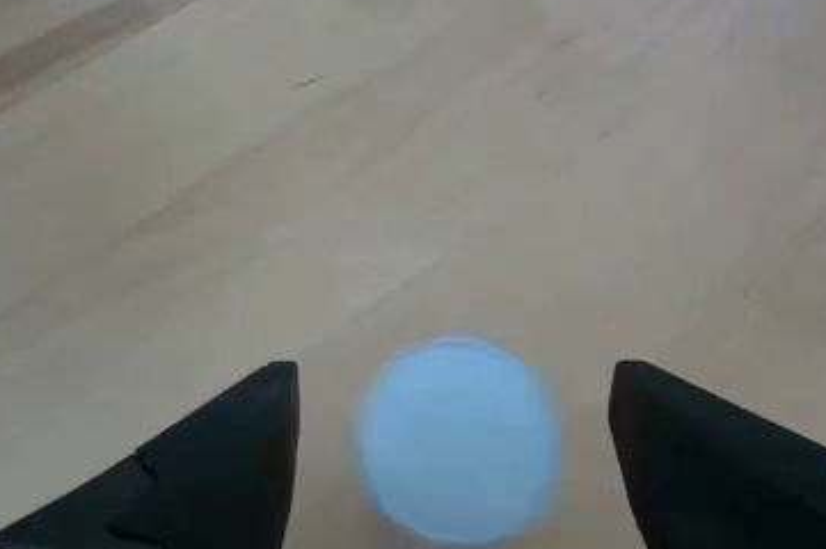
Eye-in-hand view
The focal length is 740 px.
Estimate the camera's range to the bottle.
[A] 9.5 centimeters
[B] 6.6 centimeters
[A] 9.5 centimeters
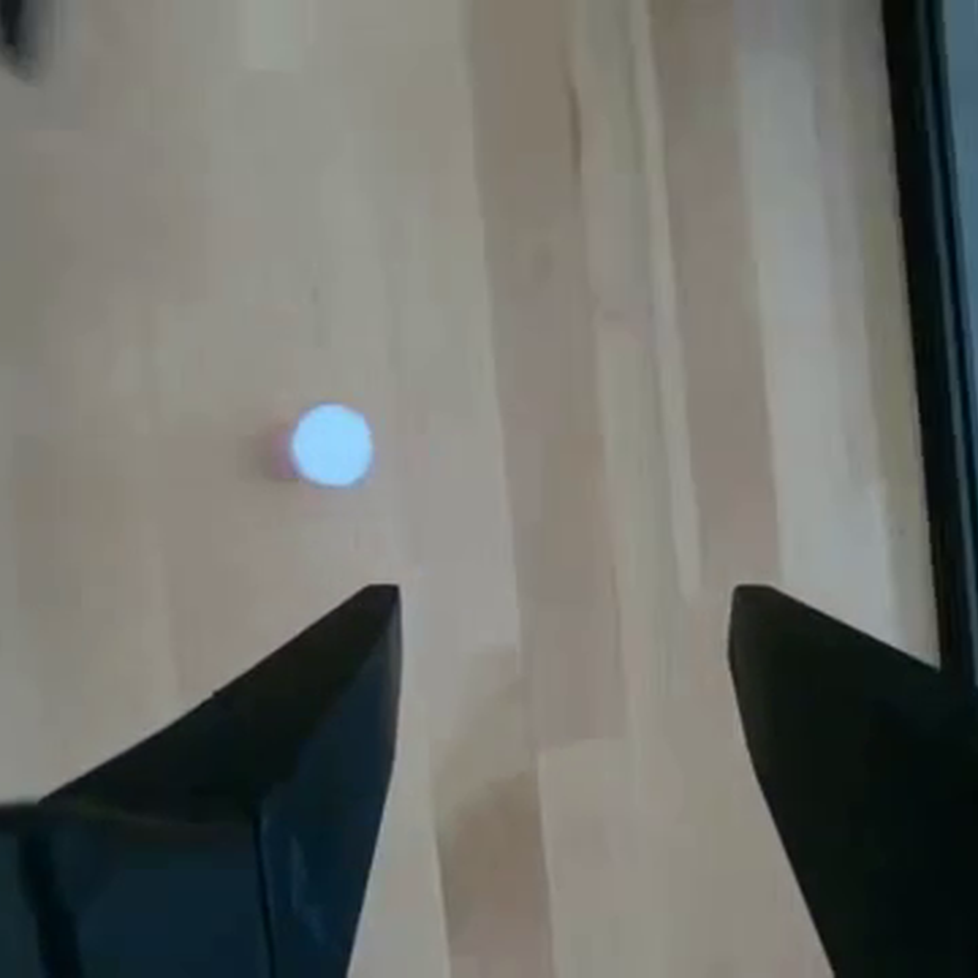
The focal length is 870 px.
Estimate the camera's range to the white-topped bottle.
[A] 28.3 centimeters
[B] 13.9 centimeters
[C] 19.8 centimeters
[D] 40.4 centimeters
[A] 28.3 centimeters
